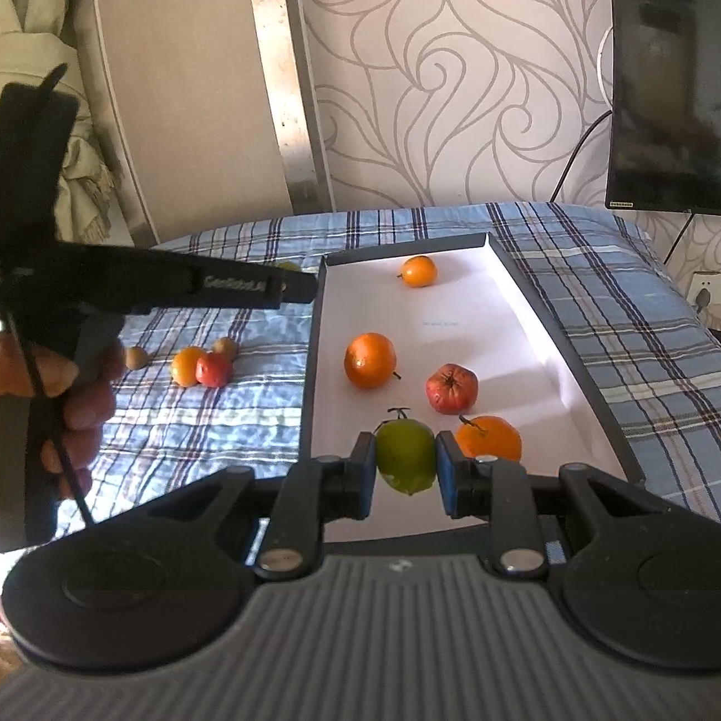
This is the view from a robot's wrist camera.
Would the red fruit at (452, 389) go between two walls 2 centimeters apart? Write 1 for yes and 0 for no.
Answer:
0
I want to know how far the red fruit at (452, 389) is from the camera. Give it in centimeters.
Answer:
25.1
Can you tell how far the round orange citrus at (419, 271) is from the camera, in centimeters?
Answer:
39.4
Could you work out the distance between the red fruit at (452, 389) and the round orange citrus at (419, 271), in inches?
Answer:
6.8
